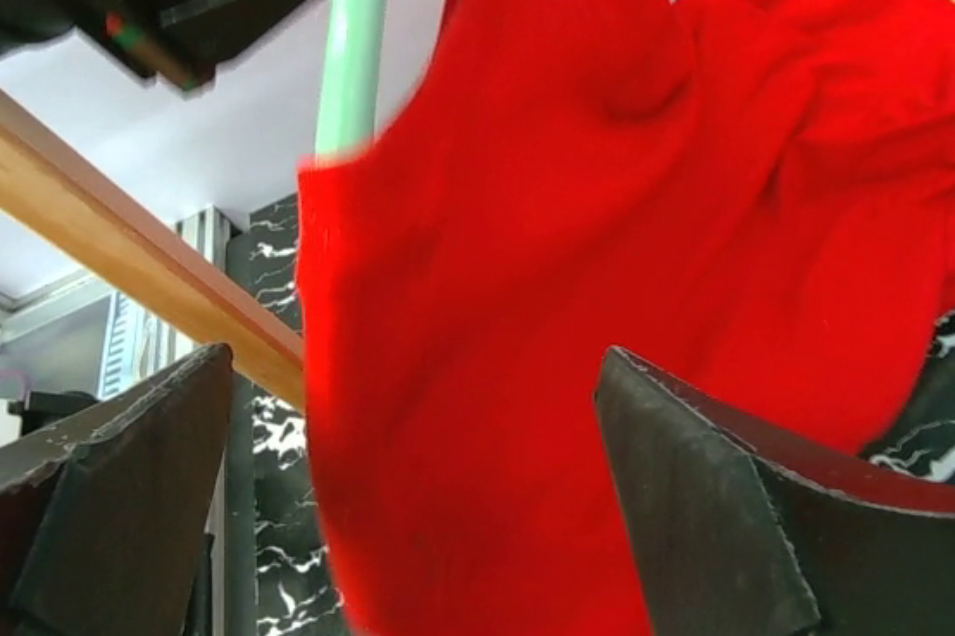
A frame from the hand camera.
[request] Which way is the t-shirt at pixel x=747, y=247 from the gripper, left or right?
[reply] Right
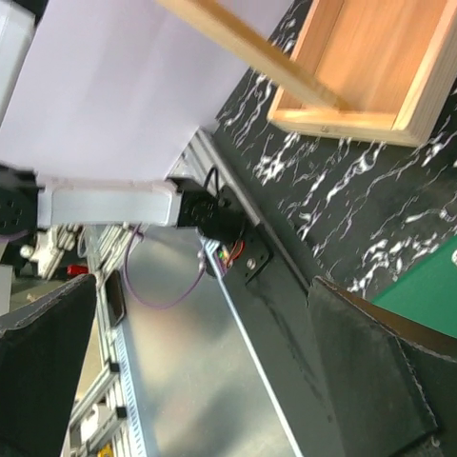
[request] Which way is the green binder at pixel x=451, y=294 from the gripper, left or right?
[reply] Right
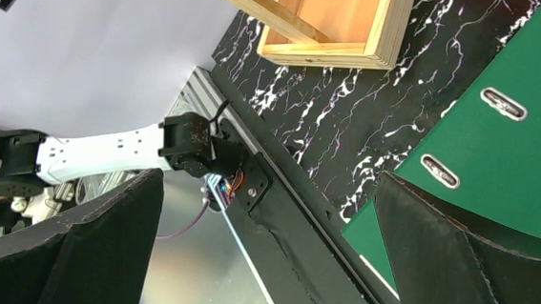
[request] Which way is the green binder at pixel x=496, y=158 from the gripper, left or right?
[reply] Right
